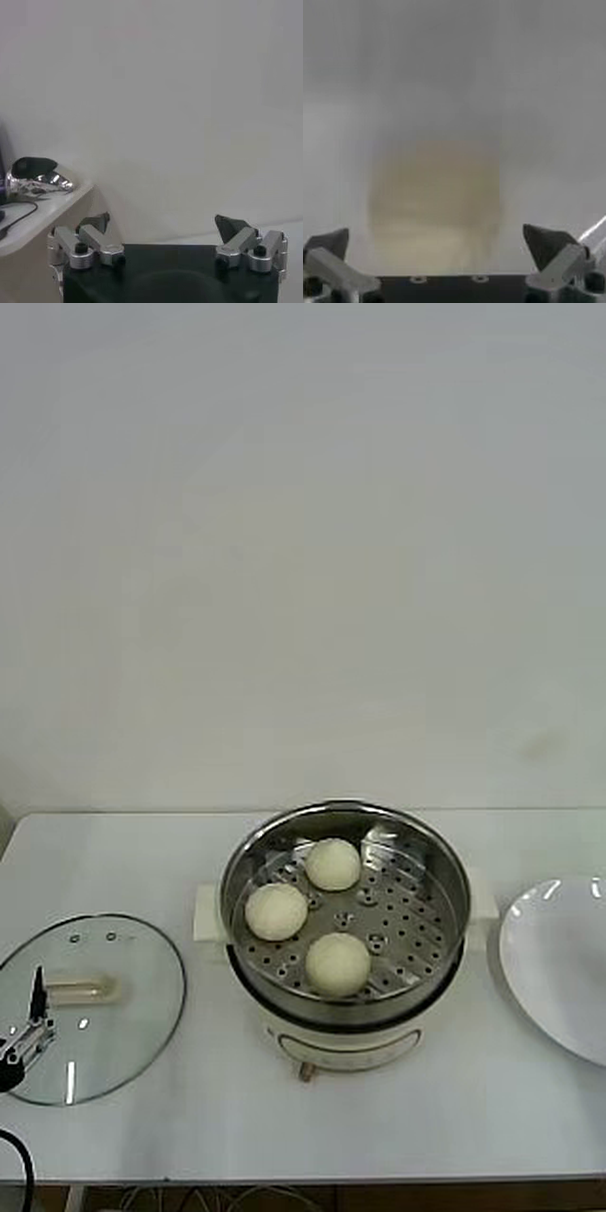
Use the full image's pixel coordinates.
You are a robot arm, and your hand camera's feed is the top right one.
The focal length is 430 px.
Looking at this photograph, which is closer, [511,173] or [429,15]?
[429,15]

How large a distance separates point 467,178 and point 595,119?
93 mm

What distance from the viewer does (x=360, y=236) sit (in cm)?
25.7

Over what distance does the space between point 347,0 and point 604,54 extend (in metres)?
0.163

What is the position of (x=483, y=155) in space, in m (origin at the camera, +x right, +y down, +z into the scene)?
(0.017, 0.002, 0.270)

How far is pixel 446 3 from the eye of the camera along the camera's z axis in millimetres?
247

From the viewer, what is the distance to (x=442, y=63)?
25.3 cm

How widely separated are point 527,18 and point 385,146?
0.116m

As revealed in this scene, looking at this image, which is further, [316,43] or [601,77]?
[601,77]

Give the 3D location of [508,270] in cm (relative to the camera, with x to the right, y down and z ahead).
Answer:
(3.4, 7.8, 28.9)

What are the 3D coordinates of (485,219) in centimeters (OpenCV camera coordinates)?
(1.9, 4.3, 27.8)

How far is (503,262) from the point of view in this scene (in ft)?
0.942

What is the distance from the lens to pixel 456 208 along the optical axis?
271 mm

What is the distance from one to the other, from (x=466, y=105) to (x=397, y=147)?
4.9 centimetres

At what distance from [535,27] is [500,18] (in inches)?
0.92

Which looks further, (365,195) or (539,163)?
(539,163)

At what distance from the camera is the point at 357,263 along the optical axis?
25.9 cm

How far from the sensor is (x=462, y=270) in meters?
0.280

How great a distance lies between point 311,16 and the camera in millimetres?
226

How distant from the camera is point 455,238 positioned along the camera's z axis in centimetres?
27.5

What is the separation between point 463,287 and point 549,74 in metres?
0.159
